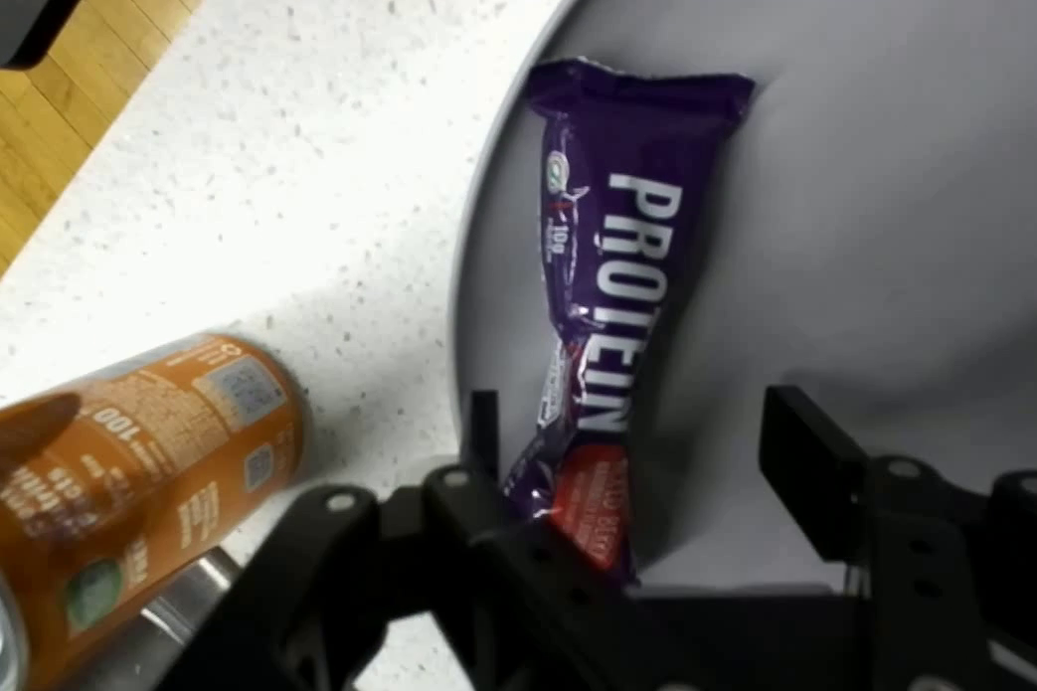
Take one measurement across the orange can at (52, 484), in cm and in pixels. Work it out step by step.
Actual size ≈ 5.2 cm
Edge pixels: (21, 403), (110, 631)
Apparent size = √((110 - 21)² + (631 - 403)²) = 245 px
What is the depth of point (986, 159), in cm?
16.0
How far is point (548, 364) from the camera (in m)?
0.190
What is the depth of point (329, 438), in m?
0.224
